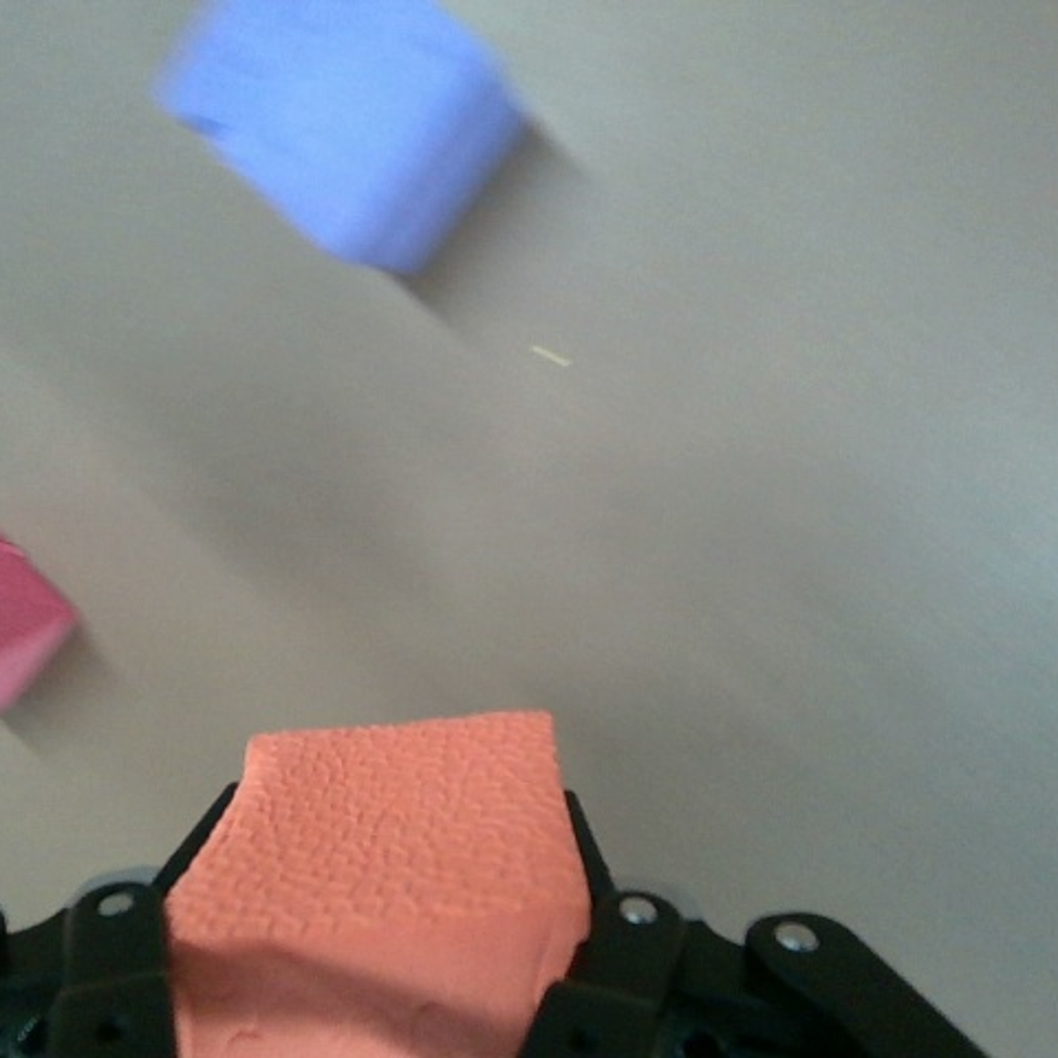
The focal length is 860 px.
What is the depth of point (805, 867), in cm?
28.8
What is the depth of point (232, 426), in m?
0.295
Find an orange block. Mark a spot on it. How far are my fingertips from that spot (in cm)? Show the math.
Where the fingertips would meet: pixel (400, 861), depth ≈ 16.4 cm
Orange block: pixel (382, 902), depth ≈ 11.3 cm
Forward = object depth - fingertip depth = 11.3 - 16.4 = -5.1 cm
Right of the fingertips ≈ 0.1 cm
Down from the fingertips ≈ -1.4 cm
Total distance = sqrt(forward^2 + right^2 + down^2) = sqrt((-5.1)^2 + 0.1^2 + (-1.4)^2) = 5.3 cm
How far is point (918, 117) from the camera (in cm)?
22.4
